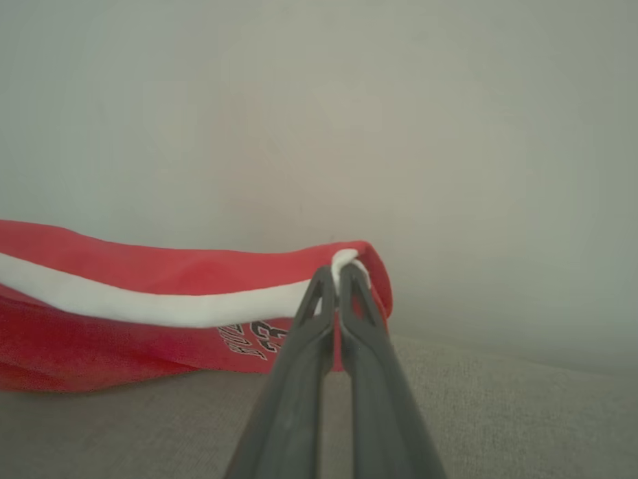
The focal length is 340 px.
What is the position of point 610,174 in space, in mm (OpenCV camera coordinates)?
(227, -52, 243)

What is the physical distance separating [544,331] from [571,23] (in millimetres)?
276

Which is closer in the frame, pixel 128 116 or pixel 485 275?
pixel 485 275

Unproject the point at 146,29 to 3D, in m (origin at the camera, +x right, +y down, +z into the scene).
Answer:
(-0.167, -0.204, 0.353)

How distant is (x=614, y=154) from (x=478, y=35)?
0.448 ft

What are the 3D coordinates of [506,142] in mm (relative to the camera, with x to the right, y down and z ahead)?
(152, -79, 265)

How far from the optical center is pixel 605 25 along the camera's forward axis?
20.7 centimetres

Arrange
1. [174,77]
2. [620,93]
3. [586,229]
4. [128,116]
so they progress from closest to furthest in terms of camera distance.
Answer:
1. [620,93]
2. [586,229]
3. [174,77]
4. [128,116]

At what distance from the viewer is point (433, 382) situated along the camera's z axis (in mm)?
213

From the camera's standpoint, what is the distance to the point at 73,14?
1.251 ft

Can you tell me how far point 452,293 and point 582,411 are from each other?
7.00 inches

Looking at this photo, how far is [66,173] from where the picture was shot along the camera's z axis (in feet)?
1.693

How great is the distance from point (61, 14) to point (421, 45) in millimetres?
386

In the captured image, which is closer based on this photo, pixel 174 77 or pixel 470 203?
pixel 470 203

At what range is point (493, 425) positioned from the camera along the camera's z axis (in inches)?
7.13

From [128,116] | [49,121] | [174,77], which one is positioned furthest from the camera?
[49,121]

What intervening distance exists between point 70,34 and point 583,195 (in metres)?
0.539

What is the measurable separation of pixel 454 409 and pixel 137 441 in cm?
19.1

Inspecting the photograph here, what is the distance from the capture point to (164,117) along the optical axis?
0.396 metres

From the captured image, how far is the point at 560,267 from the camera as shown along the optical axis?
11.44 inches

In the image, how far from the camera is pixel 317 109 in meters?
0.320

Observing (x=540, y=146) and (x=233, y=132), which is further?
(x=233, y=132)

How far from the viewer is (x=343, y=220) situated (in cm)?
36.6
